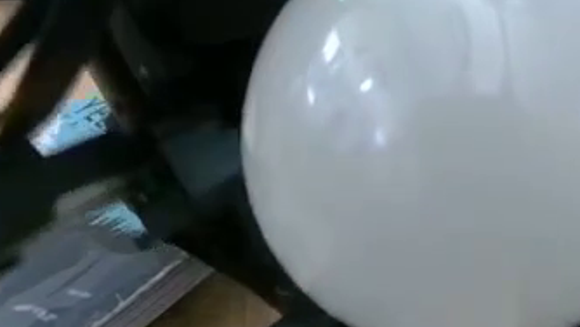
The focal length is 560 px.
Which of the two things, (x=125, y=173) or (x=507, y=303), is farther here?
(x=125, y=173)

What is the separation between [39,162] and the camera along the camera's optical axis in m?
0.126

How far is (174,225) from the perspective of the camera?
160 mm

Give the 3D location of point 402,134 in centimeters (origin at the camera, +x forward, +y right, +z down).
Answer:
(5.9, 1.2, -0.3)

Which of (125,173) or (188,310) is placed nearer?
(125,173)

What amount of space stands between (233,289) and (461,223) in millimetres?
176

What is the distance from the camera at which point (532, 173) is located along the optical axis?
57 millimetres

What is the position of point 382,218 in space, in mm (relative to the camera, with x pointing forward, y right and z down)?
(61, 10, 6)

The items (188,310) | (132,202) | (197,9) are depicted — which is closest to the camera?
(197,9)

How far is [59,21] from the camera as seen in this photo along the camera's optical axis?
11.9 cm

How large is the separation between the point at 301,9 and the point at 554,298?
46 millimetres

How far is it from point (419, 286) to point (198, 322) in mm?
166

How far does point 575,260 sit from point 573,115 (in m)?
0.016

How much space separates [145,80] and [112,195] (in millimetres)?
30

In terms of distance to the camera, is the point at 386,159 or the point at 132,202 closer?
the point at 386,159

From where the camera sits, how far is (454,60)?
0.192 ft

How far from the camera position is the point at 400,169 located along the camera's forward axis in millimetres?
60

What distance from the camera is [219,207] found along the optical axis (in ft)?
0.490

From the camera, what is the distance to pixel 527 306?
0.061 metres

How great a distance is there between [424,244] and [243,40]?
9.2 cm

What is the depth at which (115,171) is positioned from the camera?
0.482 feet

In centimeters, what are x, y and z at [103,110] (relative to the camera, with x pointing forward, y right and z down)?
(30.4, -9.1, -2.5)

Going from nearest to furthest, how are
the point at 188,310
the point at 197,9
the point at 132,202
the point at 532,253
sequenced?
1. the point at 532,253
2. the point at 197,9
3. the point at 132,202
4. the point at 188,310
